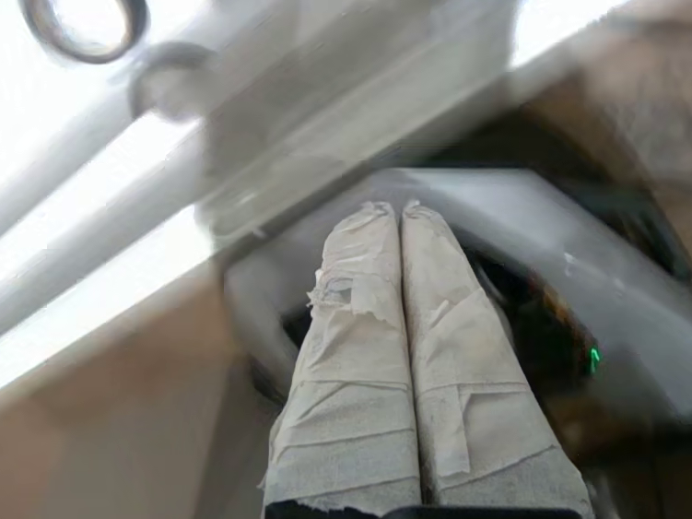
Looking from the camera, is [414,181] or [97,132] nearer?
[97,132]

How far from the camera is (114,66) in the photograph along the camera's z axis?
1.070 feet

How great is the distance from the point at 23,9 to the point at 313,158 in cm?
17.4

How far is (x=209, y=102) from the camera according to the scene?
34.1 centimetres

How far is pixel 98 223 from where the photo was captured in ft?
1.341

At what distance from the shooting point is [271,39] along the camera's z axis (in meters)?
0.314

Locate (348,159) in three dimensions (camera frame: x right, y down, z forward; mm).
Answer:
(1, -62, 368)

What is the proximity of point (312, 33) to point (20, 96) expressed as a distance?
17.6 cm

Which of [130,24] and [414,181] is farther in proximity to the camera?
[414,181]

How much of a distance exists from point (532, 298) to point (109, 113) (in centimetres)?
49.4

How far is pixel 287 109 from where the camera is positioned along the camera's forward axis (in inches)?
13.47

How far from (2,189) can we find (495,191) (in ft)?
1.408

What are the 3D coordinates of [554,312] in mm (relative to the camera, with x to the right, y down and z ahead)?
(236, 60, 673)

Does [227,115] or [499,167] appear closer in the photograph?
[227,115]

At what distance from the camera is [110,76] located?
0.330 meters

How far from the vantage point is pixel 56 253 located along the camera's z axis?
431 mm

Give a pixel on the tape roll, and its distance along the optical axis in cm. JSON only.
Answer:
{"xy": [81, 0], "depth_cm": 30.1}

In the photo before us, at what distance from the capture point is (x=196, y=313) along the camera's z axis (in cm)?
108.5
